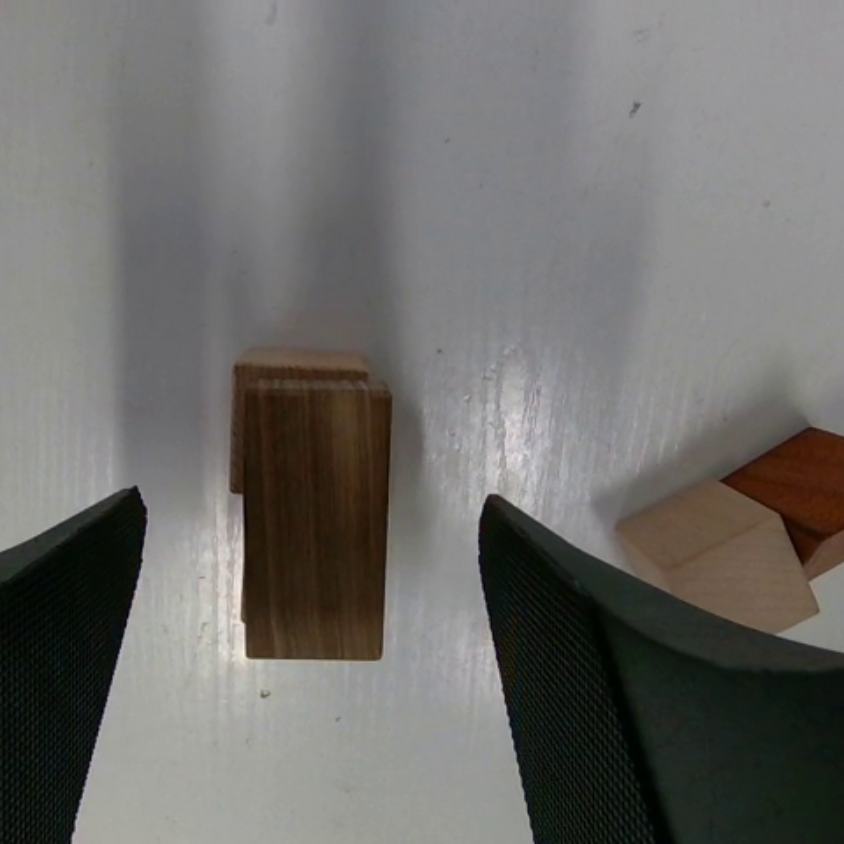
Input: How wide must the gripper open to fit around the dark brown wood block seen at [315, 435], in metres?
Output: roughly 0.03 m
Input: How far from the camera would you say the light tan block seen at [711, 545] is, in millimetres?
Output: roughly 161 mm
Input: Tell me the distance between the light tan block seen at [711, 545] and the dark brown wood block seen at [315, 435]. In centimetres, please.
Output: roughly 10 cm
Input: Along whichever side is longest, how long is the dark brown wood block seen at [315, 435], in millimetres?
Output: roughly 60 mm
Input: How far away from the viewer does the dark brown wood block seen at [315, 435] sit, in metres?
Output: roughly 0.14 m
